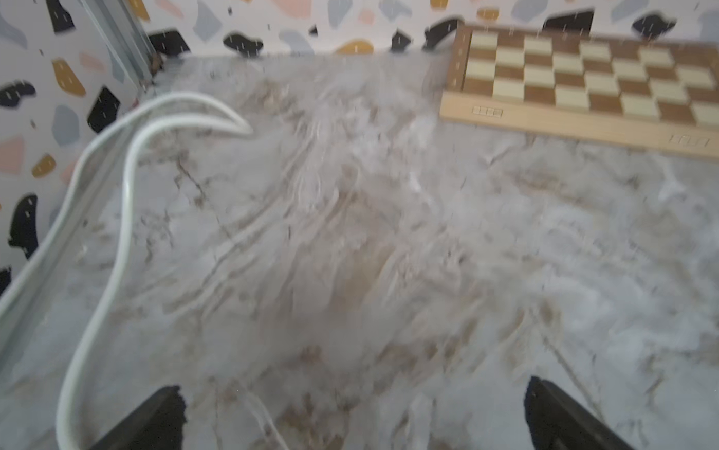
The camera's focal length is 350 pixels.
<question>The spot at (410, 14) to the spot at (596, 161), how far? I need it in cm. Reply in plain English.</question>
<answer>Going straight from the spot at (410, 14) to the spot at (596, 161) covers 24.9 centimeters.</answer>
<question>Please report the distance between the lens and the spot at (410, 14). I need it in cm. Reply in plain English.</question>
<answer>From the viewpoint of this photo, the spot at (410, 14) is 38.9 centimeters away.</answer>
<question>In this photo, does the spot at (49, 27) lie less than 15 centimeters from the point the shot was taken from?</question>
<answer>No</answer>
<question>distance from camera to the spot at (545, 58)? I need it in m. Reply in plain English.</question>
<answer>The z-distance from the camera to the spot at (545, 58) is 0.310 meters.</answer>
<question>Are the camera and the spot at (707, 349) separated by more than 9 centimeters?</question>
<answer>Yes</answer>
